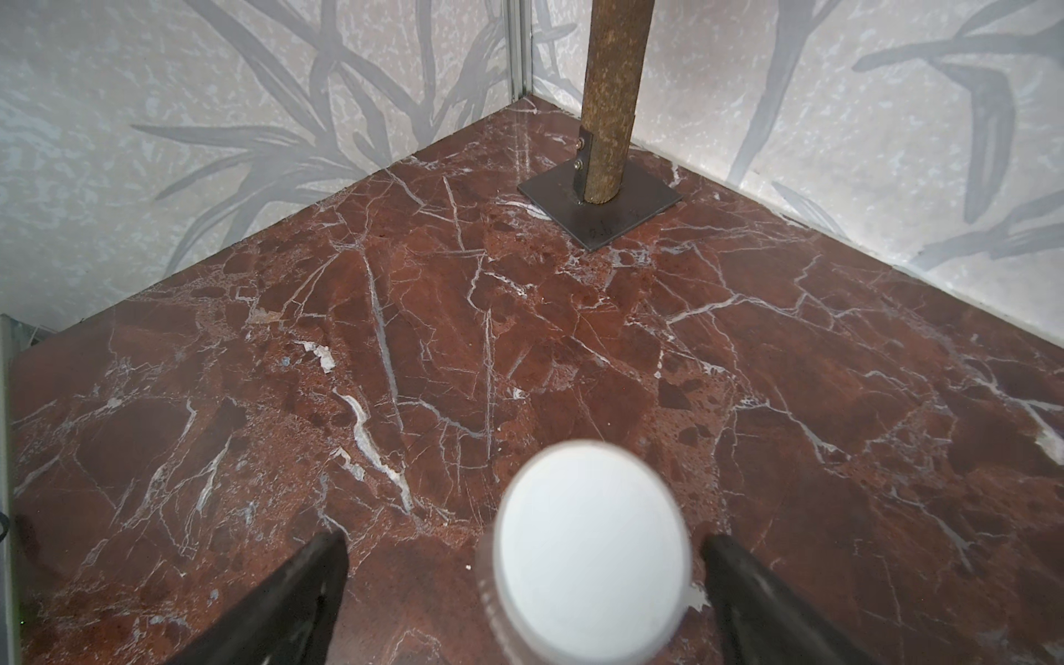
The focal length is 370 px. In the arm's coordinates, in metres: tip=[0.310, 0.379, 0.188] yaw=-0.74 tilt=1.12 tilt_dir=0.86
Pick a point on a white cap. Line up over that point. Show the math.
White cap: at (592, 552)
Where the gripper would land: (522, 548)
Gap right in the image ≈ 0.015 m
Gap up in the image ≈ -0.005 m
Image right, in the arm's axes = (cos(yaw), sin(yaw)) = (cos(-0.74), sin(-0.74)) = (0.738, -0.674)
Image up, in the arm's axes = (-sin(yaw), cos(yaw)) = (0.674, 0.738)
Move = gap right × image right + gap up × image up = 0.015 × (0.738, -0.674) + (-0.005) × (0.674, 0.738) = (0.008, -0.014) m
Target = tip + move = (0.310, 0.379) + (0.008, -0.014) = (0.318, 0.365) m
Distance to move = √(0.008² + (-0.014)²) = 0.016 m
Already lined up (within 0.02 m)? 0.016 < 0.02, so yes
